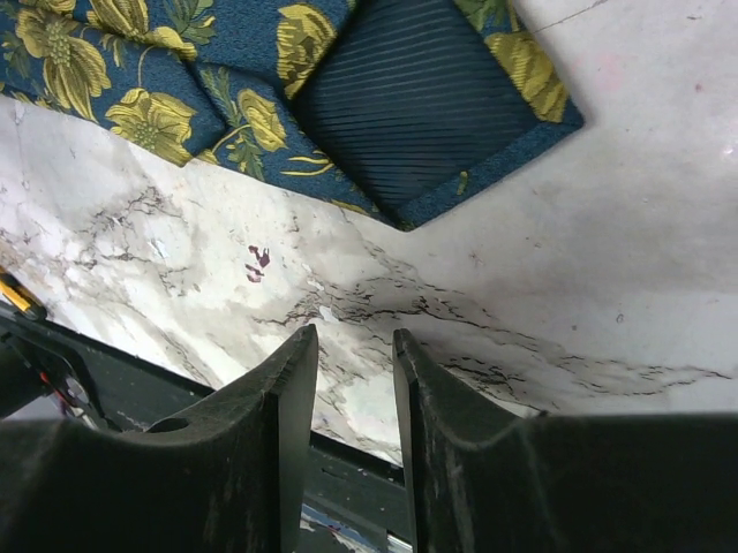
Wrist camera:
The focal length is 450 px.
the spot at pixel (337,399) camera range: 190 millimetres.
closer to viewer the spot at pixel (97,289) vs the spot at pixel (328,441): The spot at pixel (328,441).
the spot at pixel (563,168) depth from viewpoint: 98 millimetres.
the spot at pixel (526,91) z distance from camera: 92 millimetres.
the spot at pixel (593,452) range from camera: 31 millimetres.
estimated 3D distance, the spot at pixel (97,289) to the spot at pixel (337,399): 177 millimetres.
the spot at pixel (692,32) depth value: 76 millimetres.
